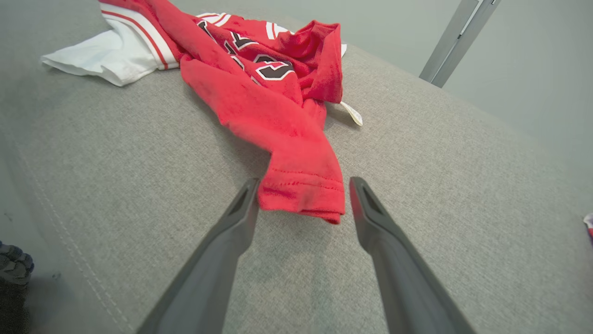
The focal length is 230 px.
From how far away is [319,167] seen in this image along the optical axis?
0.421ft

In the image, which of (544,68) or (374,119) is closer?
(374,119)

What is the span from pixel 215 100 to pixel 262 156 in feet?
0.19

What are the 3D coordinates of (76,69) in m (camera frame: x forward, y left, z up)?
(0.229, 0.231, 0.103)

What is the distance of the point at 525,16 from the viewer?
46.4cm

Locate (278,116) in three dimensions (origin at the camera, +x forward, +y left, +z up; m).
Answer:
(0.158, 0.012, 0.035)

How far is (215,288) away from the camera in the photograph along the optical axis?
63 mm

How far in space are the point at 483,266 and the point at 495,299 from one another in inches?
0.86

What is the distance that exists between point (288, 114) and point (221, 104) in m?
0.06

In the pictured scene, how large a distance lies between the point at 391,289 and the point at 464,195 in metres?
0.18

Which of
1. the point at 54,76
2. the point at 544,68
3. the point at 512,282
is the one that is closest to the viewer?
the point at 512,282

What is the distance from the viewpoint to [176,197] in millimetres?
164

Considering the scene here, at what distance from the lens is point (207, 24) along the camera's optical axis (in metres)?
0.26

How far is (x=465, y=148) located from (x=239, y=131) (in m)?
0.24

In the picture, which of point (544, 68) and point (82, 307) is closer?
point (82, 307)

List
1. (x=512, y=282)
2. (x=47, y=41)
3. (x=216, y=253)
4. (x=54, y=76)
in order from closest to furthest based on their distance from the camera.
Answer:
(x=216, y=253)
(x=512, y=282)
(x=54, y=76)
(x=47, y=41)

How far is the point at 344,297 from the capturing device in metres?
0.14

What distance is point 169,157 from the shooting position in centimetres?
18.2

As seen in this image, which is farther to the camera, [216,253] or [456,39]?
[456,39]

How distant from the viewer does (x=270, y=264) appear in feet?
0.47

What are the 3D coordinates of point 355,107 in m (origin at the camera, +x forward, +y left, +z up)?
(0.252, -0.067, 0.066)

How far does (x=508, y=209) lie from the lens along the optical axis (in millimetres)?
197

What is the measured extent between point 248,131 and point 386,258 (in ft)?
0.38
